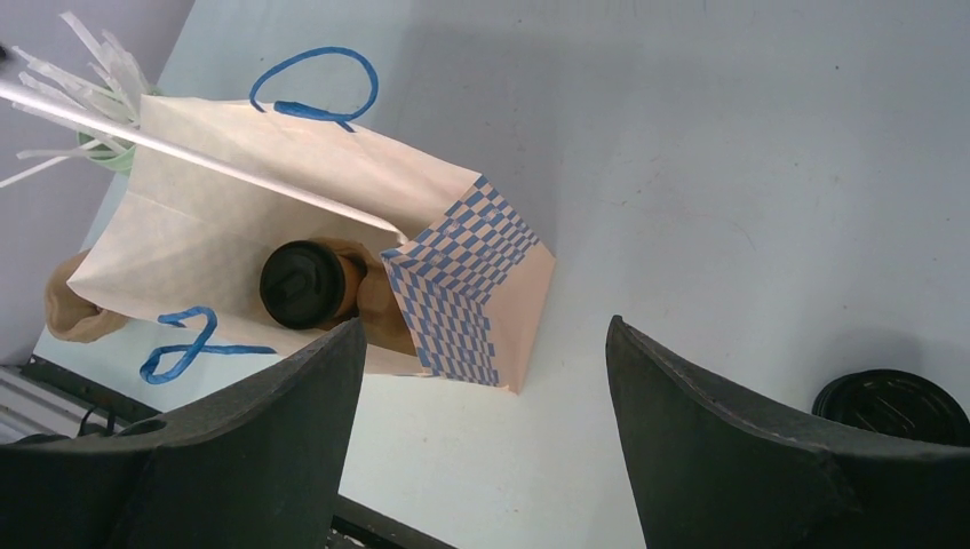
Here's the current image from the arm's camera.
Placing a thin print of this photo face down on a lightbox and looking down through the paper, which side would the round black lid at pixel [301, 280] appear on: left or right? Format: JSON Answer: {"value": "right"}
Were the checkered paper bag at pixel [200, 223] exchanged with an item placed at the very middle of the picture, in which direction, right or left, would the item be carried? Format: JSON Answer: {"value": "left"}
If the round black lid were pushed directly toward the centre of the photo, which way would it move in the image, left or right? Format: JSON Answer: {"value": "right"}
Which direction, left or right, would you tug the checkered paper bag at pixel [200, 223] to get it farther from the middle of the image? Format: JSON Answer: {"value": "left"}
